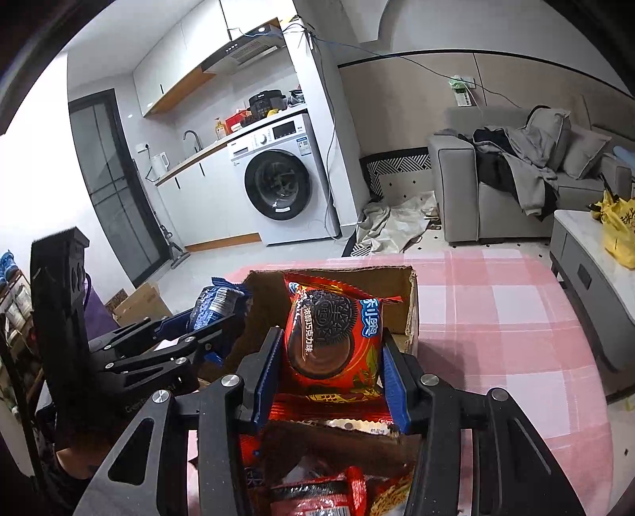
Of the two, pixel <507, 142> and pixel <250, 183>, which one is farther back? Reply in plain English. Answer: Probably pixel <250, 183>.
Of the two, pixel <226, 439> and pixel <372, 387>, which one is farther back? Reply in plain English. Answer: Probably pixel <372, 387>.
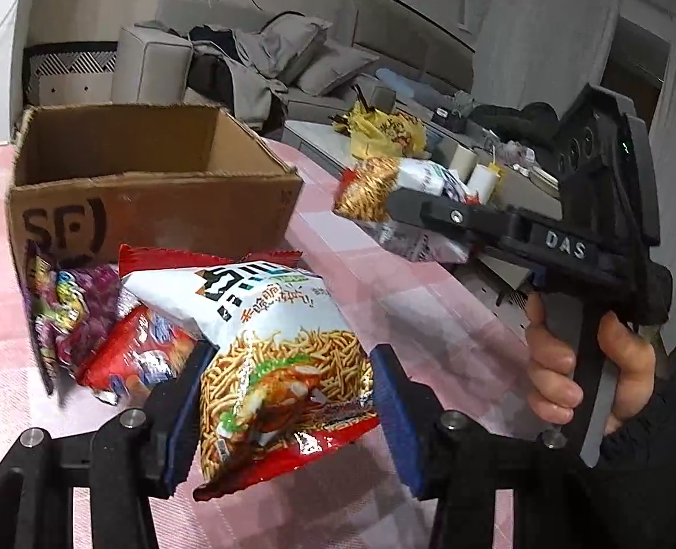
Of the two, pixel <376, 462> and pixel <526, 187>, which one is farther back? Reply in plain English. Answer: Probably pixel <526, 187>.
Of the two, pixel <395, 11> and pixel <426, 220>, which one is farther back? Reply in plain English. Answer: Probably pixel <395, 11>.
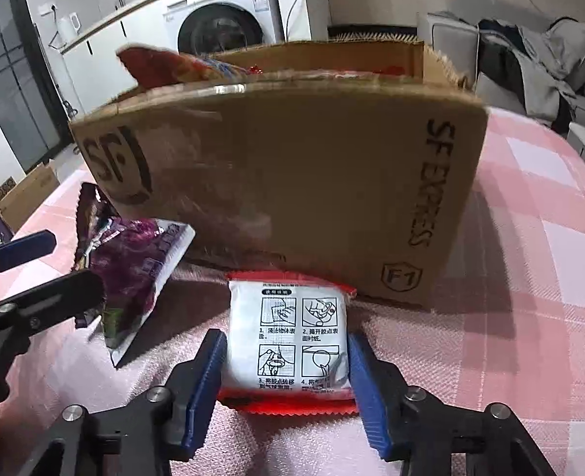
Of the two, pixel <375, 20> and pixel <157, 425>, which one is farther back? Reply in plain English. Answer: Probably pixel <375, 20>.
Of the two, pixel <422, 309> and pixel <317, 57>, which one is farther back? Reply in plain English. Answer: Probably pixel <317, 57>.
